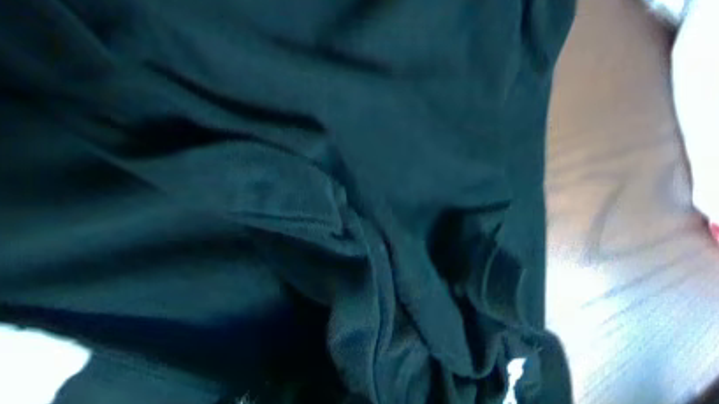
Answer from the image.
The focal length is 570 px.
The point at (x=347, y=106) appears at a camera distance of 0.24 m.
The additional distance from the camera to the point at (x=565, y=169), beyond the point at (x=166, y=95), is 0.18 m.
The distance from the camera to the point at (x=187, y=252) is 0.19 m.
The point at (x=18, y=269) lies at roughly 0.15 m from the camera.
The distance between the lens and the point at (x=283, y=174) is 0.20 m.
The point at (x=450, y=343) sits 0.27 m from the camera.
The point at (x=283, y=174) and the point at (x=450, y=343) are 0.12 m apart.
